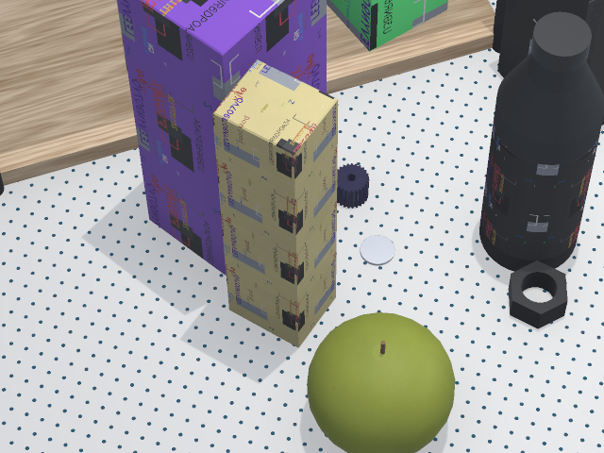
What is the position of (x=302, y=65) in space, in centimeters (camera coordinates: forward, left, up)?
(95.3, 0.0, 8.7)

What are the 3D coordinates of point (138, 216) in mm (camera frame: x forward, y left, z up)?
(1082, 100, 6)

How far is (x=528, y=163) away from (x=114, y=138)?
275 mm

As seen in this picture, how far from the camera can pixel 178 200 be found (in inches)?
40.55

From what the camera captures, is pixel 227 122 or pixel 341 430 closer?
pixel 227 122

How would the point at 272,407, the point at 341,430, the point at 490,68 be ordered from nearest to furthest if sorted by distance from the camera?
the point at 341,430
the point at 272,407
the point at 490,68

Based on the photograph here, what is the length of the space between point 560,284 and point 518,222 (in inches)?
1.89

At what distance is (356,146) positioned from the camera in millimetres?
1110

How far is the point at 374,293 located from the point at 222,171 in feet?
0.546

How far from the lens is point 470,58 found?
3.769ft

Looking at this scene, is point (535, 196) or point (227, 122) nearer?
point (227, 122)

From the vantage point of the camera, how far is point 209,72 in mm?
896

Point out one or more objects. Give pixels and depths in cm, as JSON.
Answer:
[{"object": "coin", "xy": [377, 250], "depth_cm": 106.4}, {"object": "gear", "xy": [352, 186], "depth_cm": 107.1}]

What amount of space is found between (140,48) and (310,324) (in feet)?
0.657

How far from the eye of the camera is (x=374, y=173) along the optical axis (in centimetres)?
109.9

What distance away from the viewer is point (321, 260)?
98.9cm

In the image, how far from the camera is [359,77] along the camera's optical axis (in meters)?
1.131

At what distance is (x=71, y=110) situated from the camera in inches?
43.74
